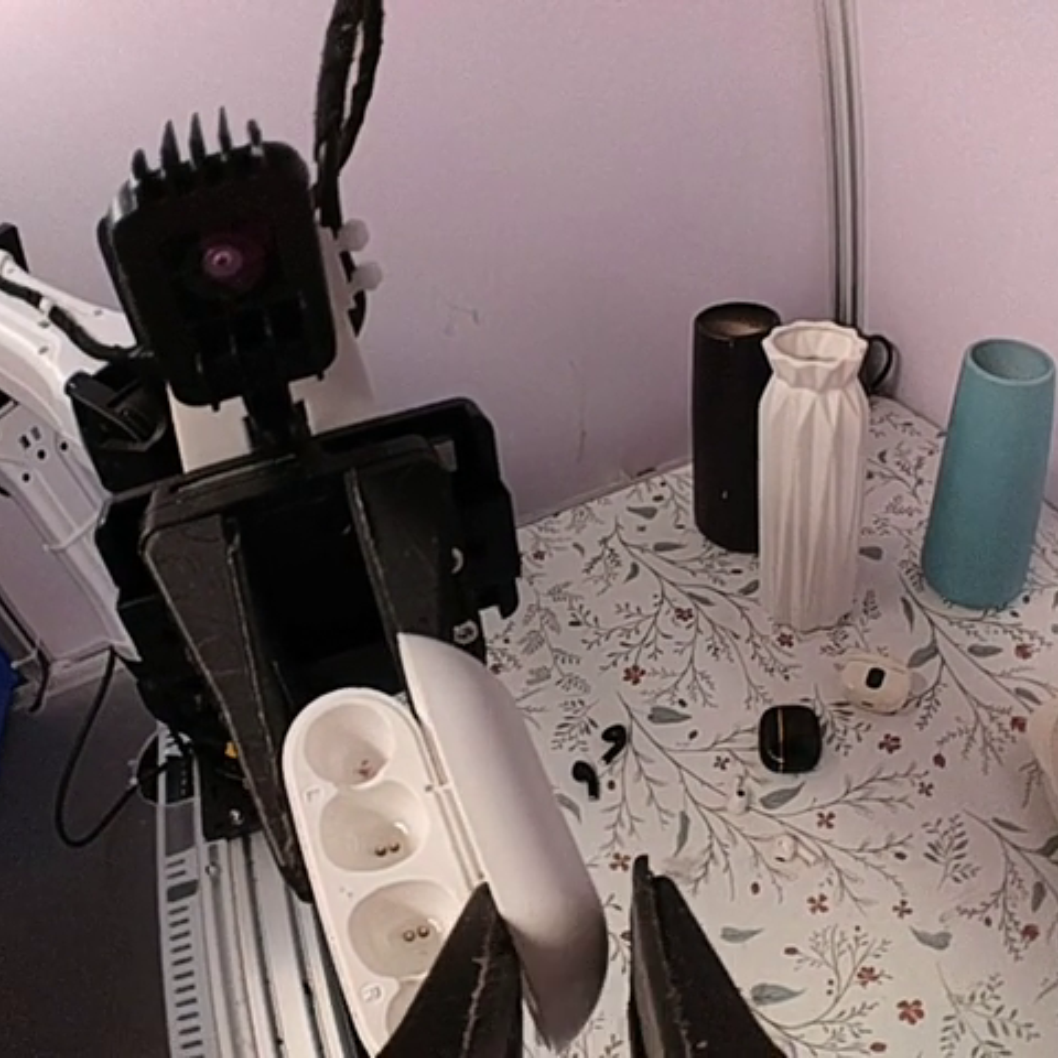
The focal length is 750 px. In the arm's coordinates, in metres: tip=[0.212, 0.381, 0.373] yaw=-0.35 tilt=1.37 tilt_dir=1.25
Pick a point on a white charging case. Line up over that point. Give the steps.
White charging case: at (415, 814)
Where the gripper would land: (572, 909)
Offset right in the picture ≈ -0.023 m
Offset up in the picture ≈ 0.015 m
Picture right, in the arm's axes = (cos(yaw), sin(yaw)) = (cos(-0.35), sin(-0.35)) = (0.939, -0.343)
Picture up, in the arm's axes = (-sin(yaw), cos(yaw)) = (0.343, 0.939)
Move = offset right × picture right + offset up × picture up = -0.023 × (0.939, -0.343) + 0.015 × (0.343, 0.939) = (-0.016, 0.022) m
Goal = tip + move = (0.212, 0.381) + (-0.016, 0.022) = (0.196, 0.403) m
Length of the move = √((-0.016)² + 0.022²) = 0.027 m
Lined up to begin with (within 0.02 m)? 0.027 ≥ 0.02, so no
